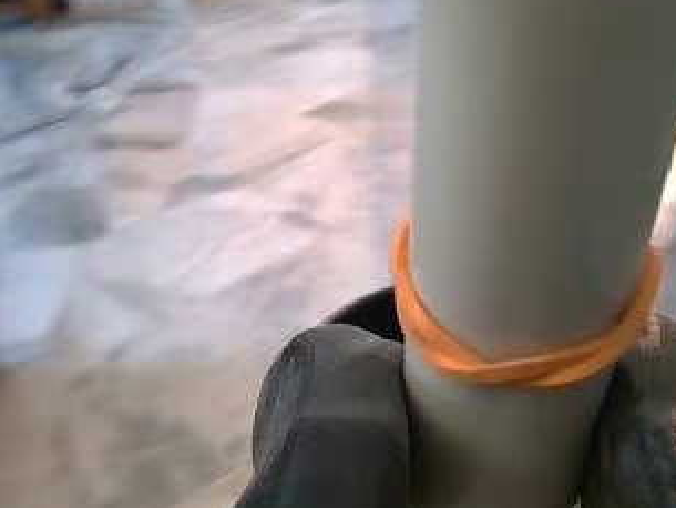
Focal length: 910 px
(1) How do point (193,473) and point (397,387) compare, which is closer to the camera? Return JSON.
Solution: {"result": "point (397,387)"}
(2) Depth to point (400,254), please. (Unit: centimeters) Return JSON.
Solution: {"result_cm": 7.8}
(3) Need depth of point (433,347) from the camera. (Unit: centimeters) Return JSON.
Solution: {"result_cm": 7.5}
(4) Estimate, in the real 3D scene, the distance from point (400,254) to point (502,489). (Unit: centimeters) Return JSON.
Solution: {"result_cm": 2.5}
